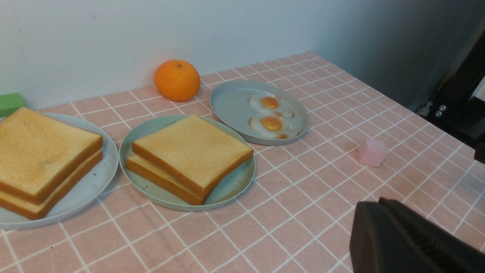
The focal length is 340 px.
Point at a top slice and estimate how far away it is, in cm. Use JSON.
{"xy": [46, 146], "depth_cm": 42.4}
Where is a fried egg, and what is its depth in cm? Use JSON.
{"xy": [268, 104], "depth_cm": 73.6}
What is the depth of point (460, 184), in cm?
67.6
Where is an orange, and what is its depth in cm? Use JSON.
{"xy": [177, 78], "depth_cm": 62.9}
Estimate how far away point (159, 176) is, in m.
0.47
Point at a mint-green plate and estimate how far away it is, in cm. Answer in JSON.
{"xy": [235, 183], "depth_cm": 53.8}
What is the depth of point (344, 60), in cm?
111.8
